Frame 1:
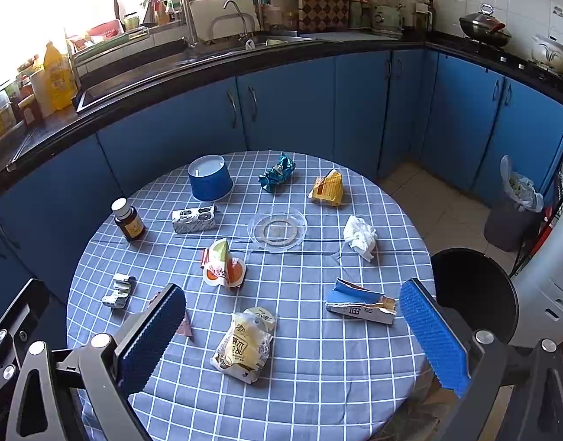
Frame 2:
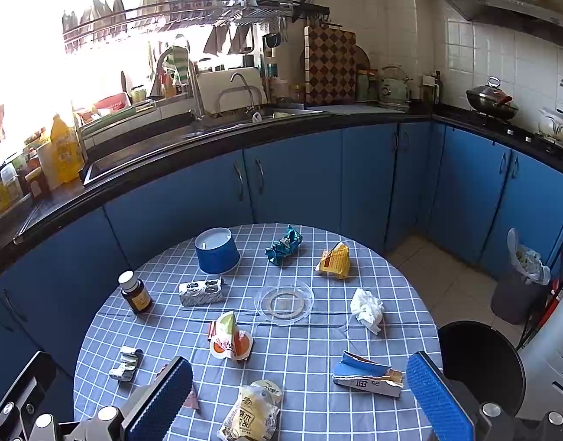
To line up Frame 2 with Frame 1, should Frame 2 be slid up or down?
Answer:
up
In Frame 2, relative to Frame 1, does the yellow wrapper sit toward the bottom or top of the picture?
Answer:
bottom
